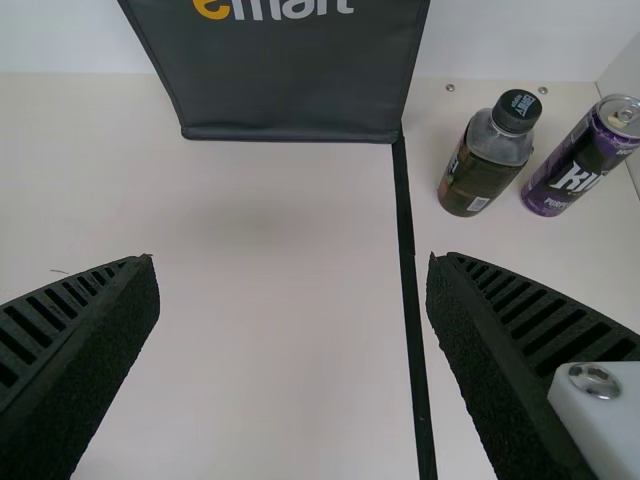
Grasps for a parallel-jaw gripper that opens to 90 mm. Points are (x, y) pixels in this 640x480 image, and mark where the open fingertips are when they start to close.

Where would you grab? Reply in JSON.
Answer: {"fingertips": [[470, 110], [546, 133]]}

